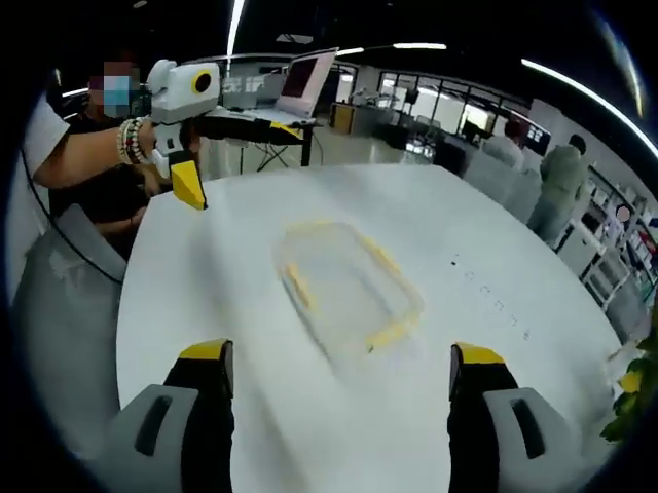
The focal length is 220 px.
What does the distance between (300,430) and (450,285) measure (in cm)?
32.0

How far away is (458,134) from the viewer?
4267 millimetres

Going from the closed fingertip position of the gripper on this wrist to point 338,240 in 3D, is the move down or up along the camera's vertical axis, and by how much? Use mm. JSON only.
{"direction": "up", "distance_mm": 71}

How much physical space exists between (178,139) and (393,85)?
6.482m

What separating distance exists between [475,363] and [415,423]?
174 mm

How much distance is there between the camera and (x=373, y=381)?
0.210 meters

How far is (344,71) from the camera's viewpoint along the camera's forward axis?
14.329 feet

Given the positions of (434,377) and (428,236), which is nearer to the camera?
(434,377)

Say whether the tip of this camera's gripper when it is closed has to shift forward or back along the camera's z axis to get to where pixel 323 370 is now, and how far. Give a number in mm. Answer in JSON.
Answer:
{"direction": "forward", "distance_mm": 88}

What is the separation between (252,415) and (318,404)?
71 mm

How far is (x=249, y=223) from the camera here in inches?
15.55

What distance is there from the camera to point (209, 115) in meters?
0.189

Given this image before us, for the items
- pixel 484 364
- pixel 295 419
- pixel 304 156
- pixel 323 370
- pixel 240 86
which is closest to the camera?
pixel 484 364

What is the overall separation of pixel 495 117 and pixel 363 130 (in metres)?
3.554

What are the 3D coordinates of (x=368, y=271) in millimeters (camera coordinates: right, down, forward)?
(49, 35, 342)

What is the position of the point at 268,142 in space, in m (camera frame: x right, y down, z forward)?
(-0.085, -0.134, 0.238)

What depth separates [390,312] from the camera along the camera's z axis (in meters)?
0.287

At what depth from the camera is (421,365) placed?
229 millimetres

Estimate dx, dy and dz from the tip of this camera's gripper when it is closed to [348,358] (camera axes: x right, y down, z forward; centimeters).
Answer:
(0.1, 7.1, 10.2)

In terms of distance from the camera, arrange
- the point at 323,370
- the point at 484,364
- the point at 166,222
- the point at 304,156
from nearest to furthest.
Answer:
the point at 484,364 < the point at 323,370 < the point at 166,222 < the point at 304,156

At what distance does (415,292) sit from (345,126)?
5427mm

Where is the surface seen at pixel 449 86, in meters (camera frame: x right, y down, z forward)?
(2.909, -4.227, 3.890)

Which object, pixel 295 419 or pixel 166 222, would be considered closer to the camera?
pixel 295 419

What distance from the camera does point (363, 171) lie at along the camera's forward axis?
27.21 inches

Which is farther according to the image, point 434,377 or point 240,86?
point 240,86

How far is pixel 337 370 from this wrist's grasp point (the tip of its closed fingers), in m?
0.120

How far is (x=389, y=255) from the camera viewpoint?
0.380 metres
